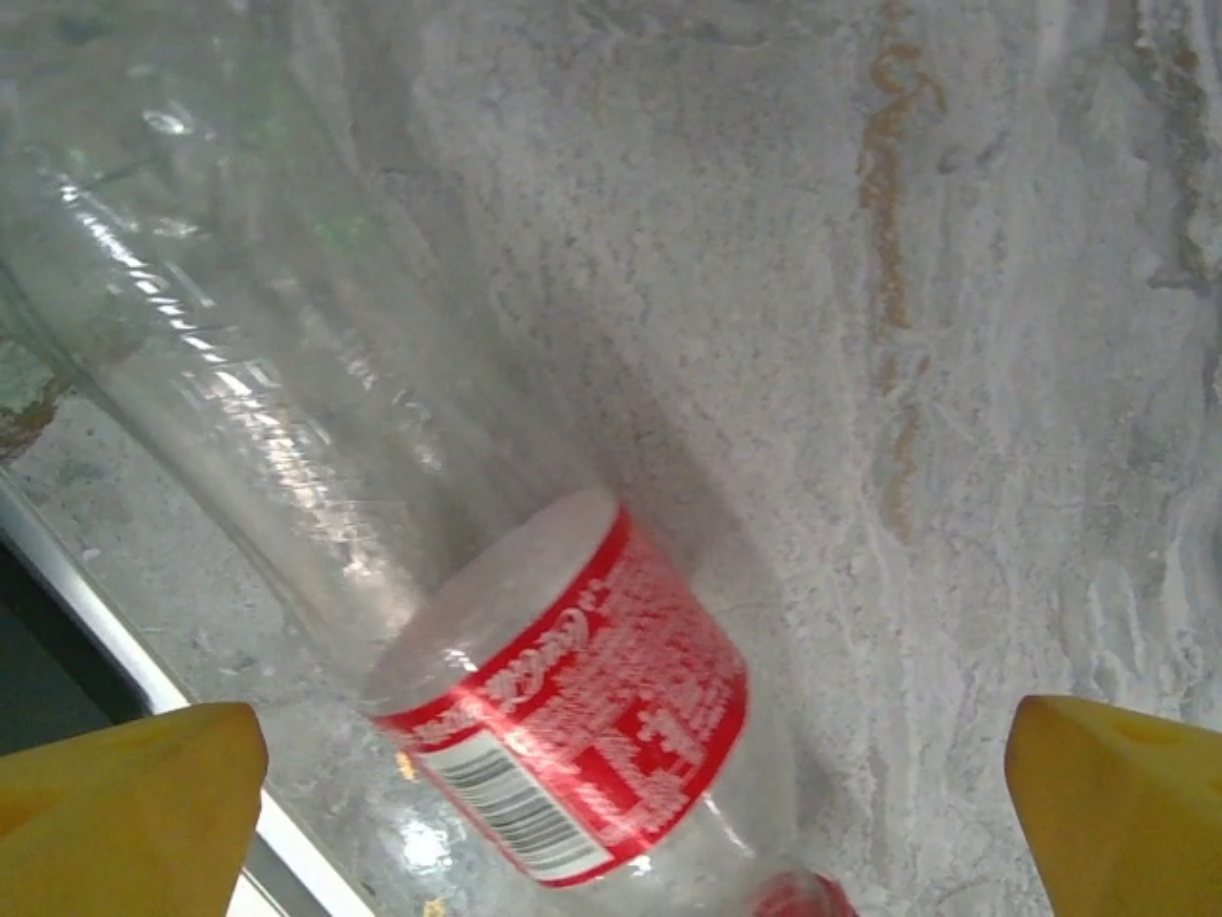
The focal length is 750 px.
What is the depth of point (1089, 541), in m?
0.198
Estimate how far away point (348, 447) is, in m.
0.165
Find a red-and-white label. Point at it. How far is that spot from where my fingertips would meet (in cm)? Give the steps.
Where the fingertips would meet: at (630, 741), depth ≈ 9.3 cm
Red-and-white label: at (596, 726), depth ≈ 12.4 cm
Forward = object depth - fingertip depth = 12.4 - 9.3 = 3.1 cm
Right of the fingertips ≈ -0.5 cm
Down from the fingertips ≈ 0.9 cm
Total distance = √(forward² + right² + down²) = √(3.1² + (-0.5)² + 0.9²) = 3.3 cm
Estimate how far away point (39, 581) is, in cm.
16.6
